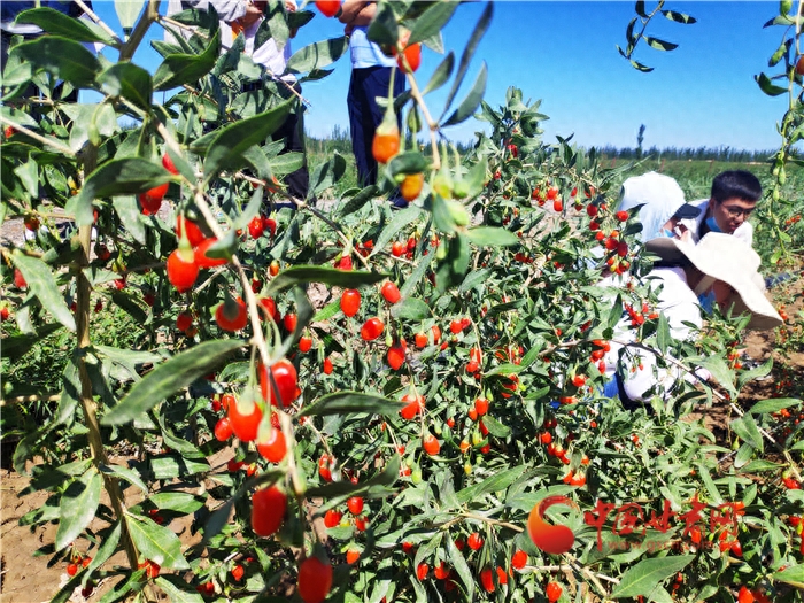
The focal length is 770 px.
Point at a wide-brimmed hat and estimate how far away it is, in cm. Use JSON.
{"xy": [726, 270], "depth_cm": 230.8}
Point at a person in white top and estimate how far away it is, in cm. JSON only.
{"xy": [685, 308], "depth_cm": 218.2}
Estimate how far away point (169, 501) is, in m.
1.29
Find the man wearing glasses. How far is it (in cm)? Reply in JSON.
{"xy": [727, 207], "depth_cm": 248.7}
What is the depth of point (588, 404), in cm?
168.8
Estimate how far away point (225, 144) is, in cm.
98.7
